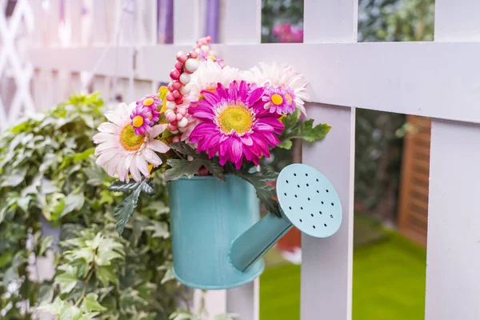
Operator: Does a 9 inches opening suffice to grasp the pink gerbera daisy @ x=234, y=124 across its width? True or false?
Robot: true
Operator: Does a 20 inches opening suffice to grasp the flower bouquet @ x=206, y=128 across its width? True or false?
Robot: true
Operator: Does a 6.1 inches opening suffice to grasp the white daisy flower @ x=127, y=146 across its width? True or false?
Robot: true
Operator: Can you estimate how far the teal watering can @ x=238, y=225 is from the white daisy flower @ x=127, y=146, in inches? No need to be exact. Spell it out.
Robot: six inches
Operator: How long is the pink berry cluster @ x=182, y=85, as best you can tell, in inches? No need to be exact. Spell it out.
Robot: four inches
